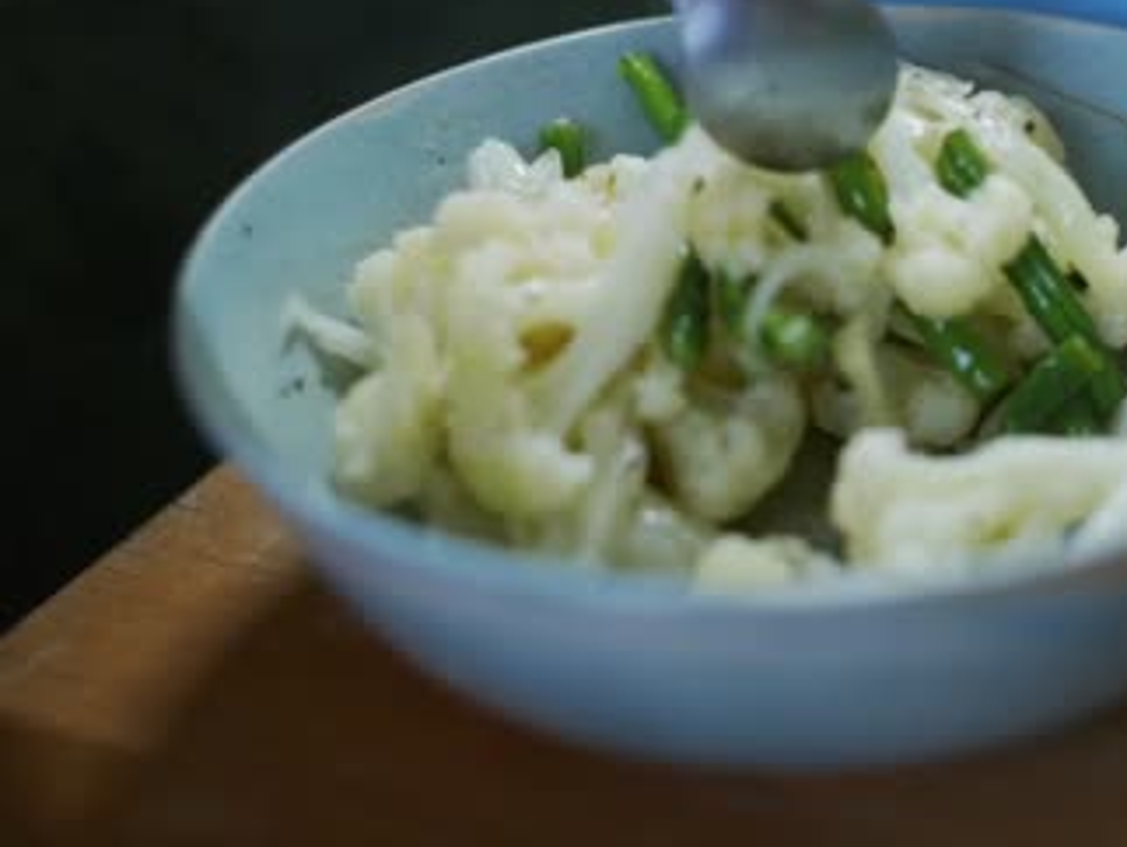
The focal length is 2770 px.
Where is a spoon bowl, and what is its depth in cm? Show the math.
Position in the image: (785, 68)
Edges: (680, 8), (887, 110)
Size in pixels = √((887 - 680)² + (110 - 8)²) = 231 px
Actual size ≈ 3.7 cm
Depth = focal length × actual size / size in pixels = 2770 × 3.7 / 231 = 44.4 cm
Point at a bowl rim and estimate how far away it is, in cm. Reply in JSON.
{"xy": [831, 593], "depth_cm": 36.1}
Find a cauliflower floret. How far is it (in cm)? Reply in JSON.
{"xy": [1020, 491], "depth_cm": 40.7}
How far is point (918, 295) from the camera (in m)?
0.44
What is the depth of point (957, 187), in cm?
45.9
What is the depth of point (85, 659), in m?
0.44
